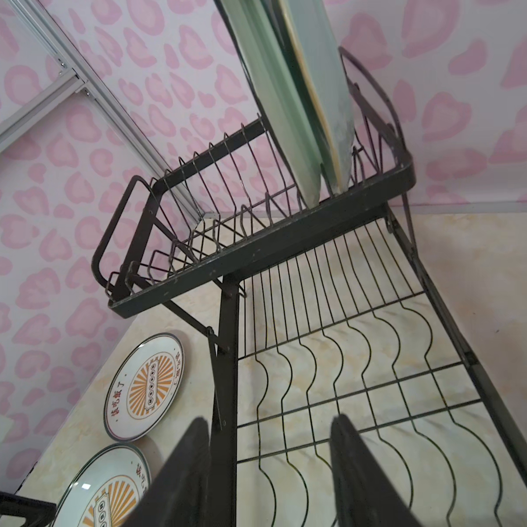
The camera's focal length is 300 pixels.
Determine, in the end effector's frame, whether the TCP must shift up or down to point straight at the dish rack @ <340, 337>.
down

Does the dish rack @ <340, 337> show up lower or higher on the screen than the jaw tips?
higher

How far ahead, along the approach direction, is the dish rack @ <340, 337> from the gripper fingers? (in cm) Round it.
around 27 cm

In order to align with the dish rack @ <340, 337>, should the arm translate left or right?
right

